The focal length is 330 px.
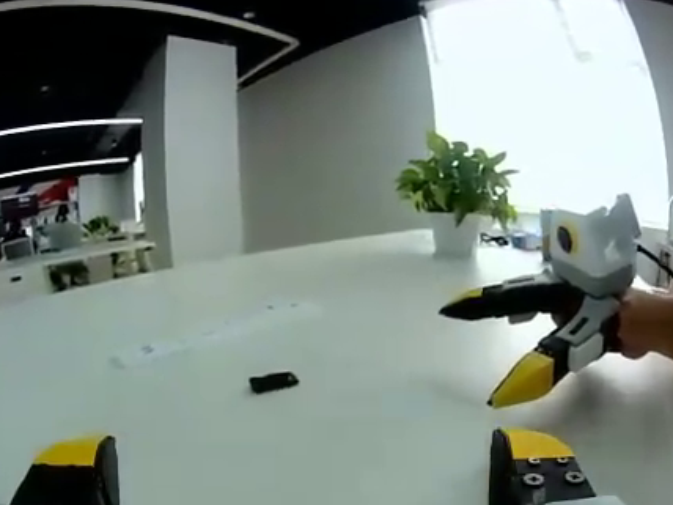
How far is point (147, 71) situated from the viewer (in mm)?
2364

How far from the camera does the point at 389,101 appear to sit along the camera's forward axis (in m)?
2.47

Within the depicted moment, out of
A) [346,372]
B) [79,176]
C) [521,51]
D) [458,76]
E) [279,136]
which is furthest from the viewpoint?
[79,176]

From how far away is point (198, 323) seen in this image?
1.428 feet

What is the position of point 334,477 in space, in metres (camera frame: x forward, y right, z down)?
(0.166, 0.002, 0.132)

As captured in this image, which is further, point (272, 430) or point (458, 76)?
point (458, 76)

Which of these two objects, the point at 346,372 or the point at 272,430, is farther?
the point at 346,372

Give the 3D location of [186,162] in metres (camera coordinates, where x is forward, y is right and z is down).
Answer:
(2.385, -1.160, -0.734)

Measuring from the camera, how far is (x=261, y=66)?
3.04 meters

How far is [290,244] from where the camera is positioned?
3.36 m

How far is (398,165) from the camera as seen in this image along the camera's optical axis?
2520 mm

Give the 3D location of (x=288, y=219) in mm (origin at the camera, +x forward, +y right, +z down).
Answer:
(3316, -475, -333)

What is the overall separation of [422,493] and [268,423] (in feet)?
0.41

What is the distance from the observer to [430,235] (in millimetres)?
1535

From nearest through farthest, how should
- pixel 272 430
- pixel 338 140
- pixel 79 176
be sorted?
pixel 272 430
pixel 338 140
pixel 79 176

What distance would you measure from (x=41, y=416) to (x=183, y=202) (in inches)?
97.11

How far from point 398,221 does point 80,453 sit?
2.60 metres

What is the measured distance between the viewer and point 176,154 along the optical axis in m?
2.32

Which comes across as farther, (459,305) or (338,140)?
(338,140)

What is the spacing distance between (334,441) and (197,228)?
2.58 meters

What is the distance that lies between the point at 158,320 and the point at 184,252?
2198 millimetres

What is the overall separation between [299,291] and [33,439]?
48.4 cm

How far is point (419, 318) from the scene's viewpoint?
44.1cm
